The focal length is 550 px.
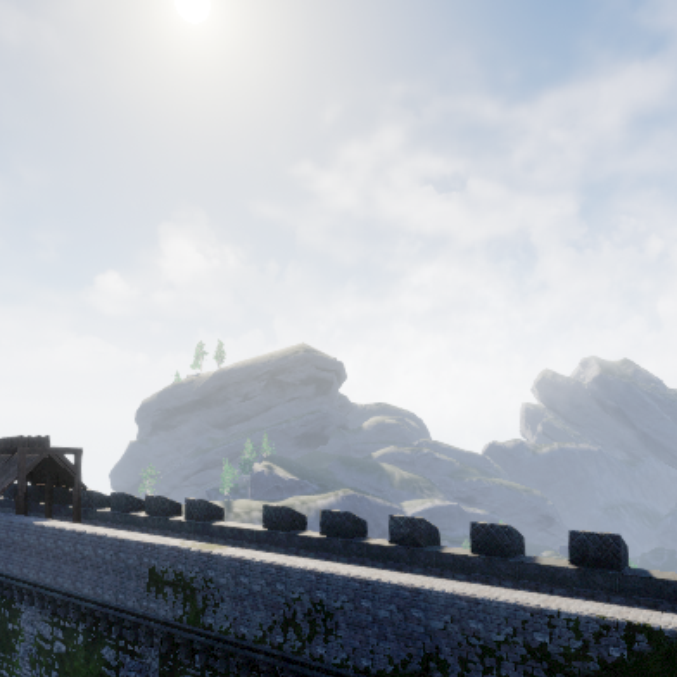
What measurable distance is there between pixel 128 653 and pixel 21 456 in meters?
12.4

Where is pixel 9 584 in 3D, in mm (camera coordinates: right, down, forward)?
(-15502, 11824, 25442)

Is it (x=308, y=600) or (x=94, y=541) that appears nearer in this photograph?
(x=308, y=600)

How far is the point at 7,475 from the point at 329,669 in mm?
21794

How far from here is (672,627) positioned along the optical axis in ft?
30.7

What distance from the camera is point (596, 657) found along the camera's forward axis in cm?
998

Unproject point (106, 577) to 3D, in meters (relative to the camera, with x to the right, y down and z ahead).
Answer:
(-8.80, 9.24, 20.34)

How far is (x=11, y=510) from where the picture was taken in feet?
112

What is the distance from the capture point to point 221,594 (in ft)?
54.2

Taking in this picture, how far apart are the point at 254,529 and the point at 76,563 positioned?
7299mm

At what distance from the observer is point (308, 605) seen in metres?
14.4

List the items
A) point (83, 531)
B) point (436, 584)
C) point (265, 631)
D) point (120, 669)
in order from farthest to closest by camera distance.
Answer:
point (83, 531) > point (120, 669) > point (265, 631) > point (436, 584)

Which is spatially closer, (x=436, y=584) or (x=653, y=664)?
(x=653, y=664)

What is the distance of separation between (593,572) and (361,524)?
8.44 meters

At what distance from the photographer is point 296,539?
66.0 feet

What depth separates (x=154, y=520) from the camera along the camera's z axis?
1001 inches

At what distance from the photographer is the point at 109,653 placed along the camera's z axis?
2041cm

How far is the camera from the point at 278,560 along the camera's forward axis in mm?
15687

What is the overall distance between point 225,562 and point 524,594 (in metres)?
9.29

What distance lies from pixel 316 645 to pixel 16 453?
2317 cm

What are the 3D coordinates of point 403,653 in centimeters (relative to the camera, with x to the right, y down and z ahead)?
(159, 778, 1250)

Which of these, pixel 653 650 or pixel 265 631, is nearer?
pixel 653 650

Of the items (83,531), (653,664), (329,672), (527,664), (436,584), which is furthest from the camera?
(83,531)
